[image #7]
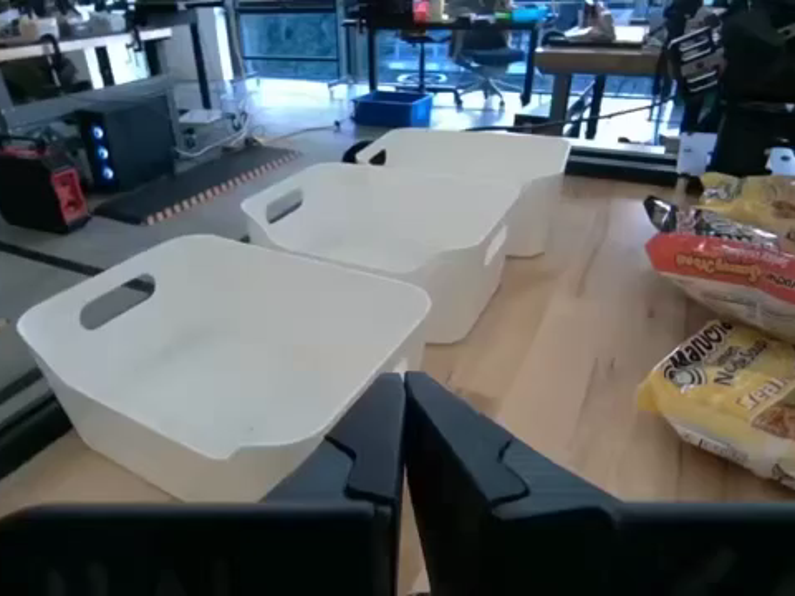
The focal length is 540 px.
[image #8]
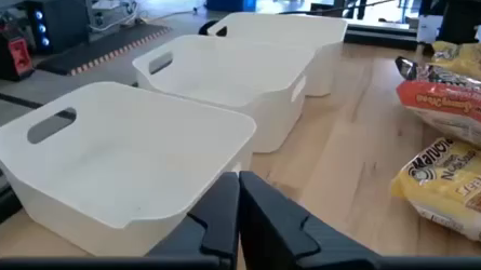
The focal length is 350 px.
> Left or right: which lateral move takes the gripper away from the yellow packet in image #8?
Left
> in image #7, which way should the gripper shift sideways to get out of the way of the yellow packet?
Left
